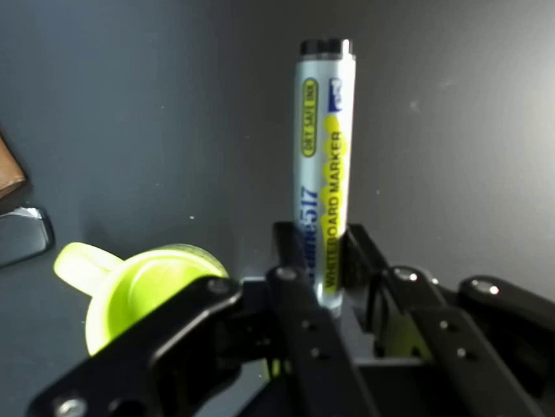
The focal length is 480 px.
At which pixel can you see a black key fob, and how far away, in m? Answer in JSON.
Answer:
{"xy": [0, 240], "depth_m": 0.323}

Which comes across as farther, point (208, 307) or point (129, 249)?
point (129, 249)

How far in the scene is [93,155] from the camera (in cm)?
34.5

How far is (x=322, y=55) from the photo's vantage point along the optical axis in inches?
5.80

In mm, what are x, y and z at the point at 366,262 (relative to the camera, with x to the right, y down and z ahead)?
(26, 16, 145)

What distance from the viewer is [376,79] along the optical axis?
0.377m

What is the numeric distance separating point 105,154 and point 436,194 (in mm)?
256

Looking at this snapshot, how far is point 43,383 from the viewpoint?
338 millimetres

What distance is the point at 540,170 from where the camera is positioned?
15.52 inches

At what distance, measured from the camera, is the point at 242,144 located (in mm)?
361

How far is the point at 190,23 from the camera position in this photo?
0.357m

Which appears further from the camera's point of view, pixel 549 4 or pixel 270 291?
pixel 549 4

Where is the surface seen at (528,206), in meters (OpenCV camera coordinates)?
(0.195, -0.002, 0.392)

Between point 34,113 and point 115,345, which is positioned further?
point 34,113

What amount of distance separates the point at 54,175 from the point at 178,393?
0.287 metres

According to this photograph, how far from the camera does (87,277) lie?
0.267 m

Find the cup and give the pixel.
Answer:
[136, 290]

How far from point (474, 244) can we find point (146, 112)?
10.74 inches

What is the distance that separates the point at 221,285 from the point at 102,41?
296 mm
